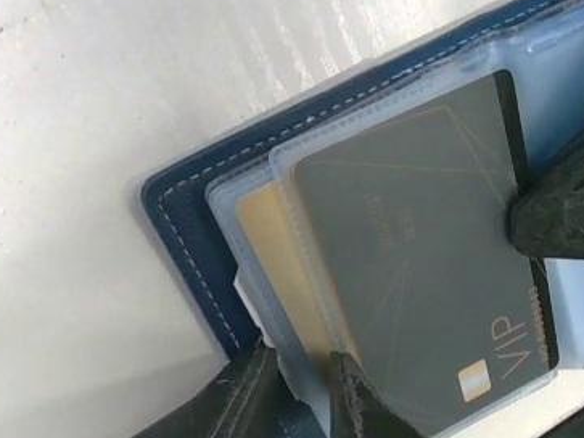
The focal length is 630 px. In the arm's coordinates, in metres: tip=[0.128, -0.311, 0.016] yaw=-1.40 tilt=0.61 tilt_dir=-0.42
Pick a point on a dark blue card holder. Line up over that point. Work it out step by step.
Dark blue card holder: at (174, 202)
Spot straight below the gripper: (295, 352)
Offset right in the picture ≈ -0.025 m
Offset up in the picture ≈ 0.039 m
Picture right, in the arm's axes = (cos(yaw), sin(yaw)) = (cos(-1.40), sin(-1.40)) = (0.170, -0.985)
Picture up, in the arm's axes = (-sin(yaw), cos(yaw)) = (0.985, 0.170)
Move = offset right * picture right + offset up * picture up = -0.025 * (0.170, -0.985) + 0.039 * (0.985, 0.170) = (0.034, 0.031) m
Target = tip + move = (0.128, -0.311) + (0.034, 0.031) = (0.162, -0.280) m
Length of the move = sqrt(0.034^2 + 0.031^2) = 0.046 m
Lined up already (within 0.02 m)? 0.046 >= 0.02, so no
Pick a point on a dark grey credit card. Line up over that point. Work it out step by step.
Dark grey credit card: at (443, 306)
Spot straight below the gripper: (295, 352)
Offset right in the picture ≈ 0.038 m
Offset up in the picture ≈ 0.009 m
Picture right, in the arm's axes = (cos(yaw), sin(yaw)) = (cos(-1.40), sin(-1.40)) = (0.170, -0.985)
Picture up, in the arm's axes = (-sin(yaw), cos(yaw)) = (0.985, 0.170)
Move = offset right * picture right + offset up * picture up = 0.038 * (0.170, -0.985) + 0.009 * (0.985, 0.170) = (0.015, -0.036) m
Target = tip + move = (0.128, -0.311) + (0.015, -0.036) = (0.143, -0.347) m
Length of the move = sqrt(0.015^2 + (-0.036)^2) = 0.039 m
Lined up already (within 0.02 m)? 0.039 >= 0.02, so no
